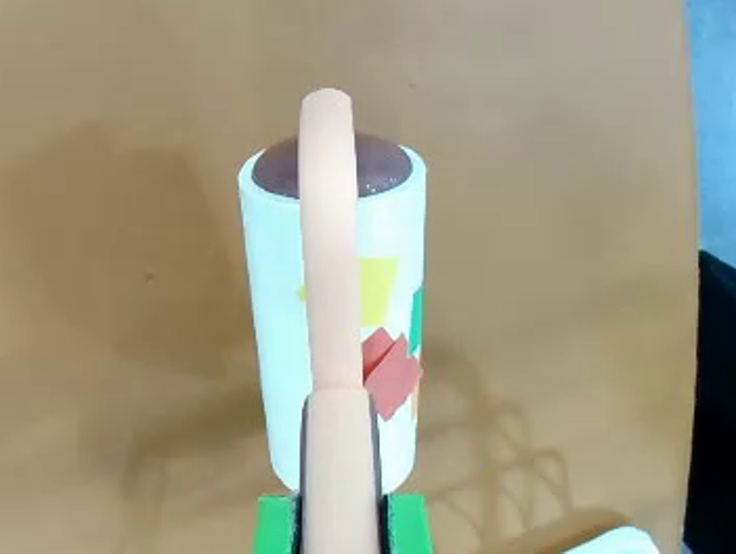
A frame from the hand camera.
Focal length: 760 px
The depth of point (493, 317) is 32 centimetres.
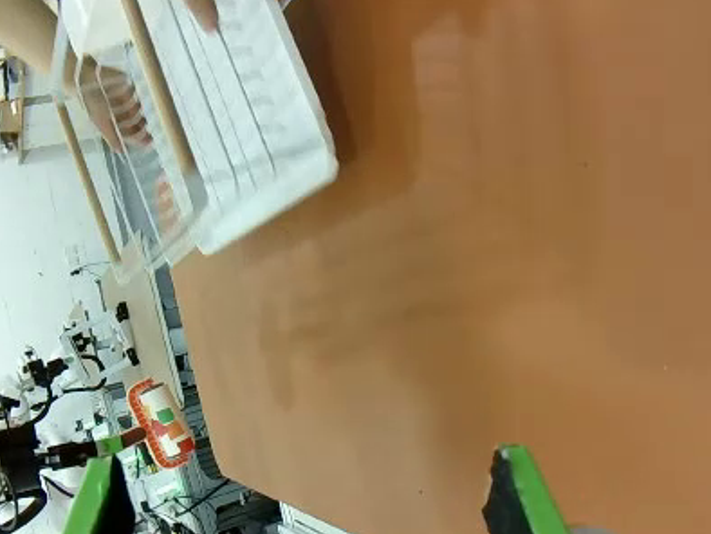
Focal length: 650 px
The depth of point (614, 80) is 35 centimetres.
